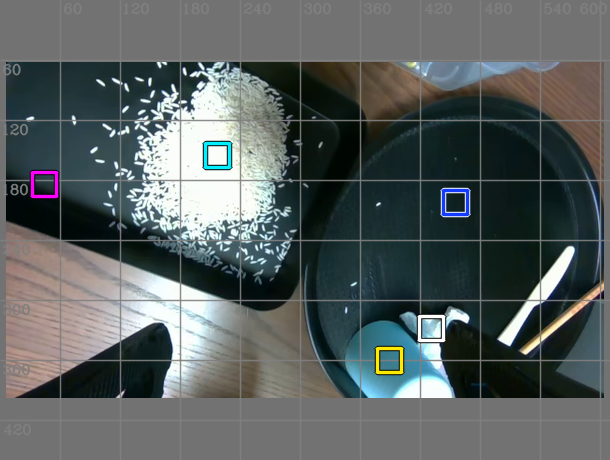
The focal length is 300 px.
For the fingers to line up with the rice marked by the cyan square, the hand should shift 7.7 centimetres to the left.
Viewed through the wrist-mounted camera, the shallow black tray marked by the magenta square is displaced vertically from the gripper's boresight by 0.2 centimetres up.
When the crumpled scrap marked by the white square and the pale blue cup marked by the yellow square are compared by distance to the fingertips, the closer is the pale blue cup.
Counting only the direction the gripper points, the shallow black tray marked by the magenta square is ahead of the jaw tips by 15.4 centimetres.
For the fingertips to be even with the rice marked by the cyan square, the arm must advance 18.8 centimetres.
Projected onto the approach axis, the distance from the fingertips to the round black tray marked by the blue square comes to 22.8 centimetres.
